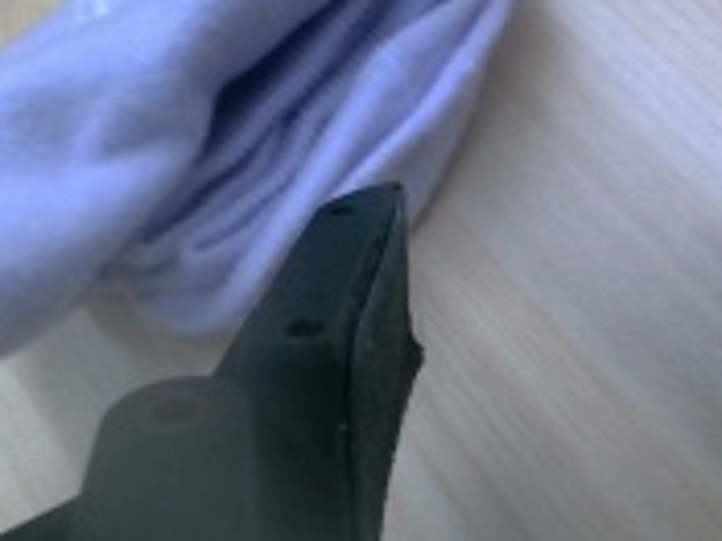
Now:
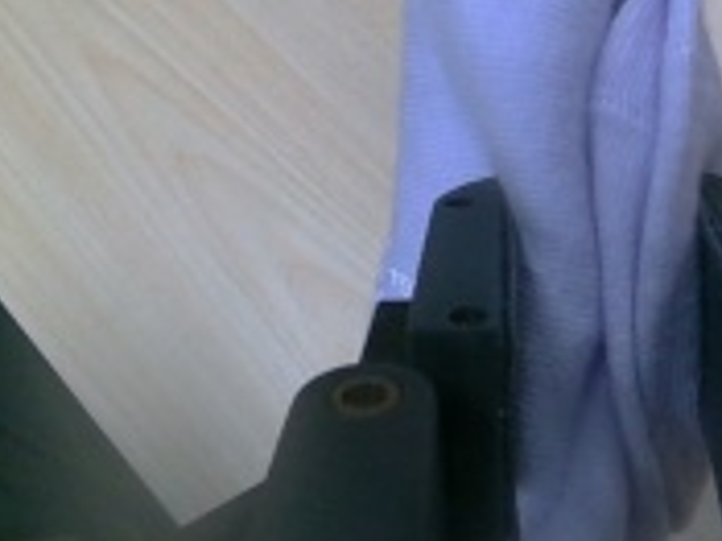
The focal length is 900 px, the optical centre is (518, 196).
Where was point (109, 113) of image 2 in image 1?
out of view
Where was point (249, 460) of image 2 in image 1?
out of view
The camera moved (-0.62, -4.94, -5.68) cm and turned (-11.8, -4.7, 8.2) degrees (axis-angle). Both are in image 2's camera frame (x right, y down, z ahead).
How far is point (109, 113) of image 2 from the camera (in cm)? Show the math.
Same point in image 1: out of view, so can't triangulate
Estimated depth ≈ 23.8 cm
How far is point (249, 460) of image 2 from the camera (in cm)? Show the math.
Same point in image 1: out of view, so can't triangulate
Estimated depth ≈ 21.9 cm
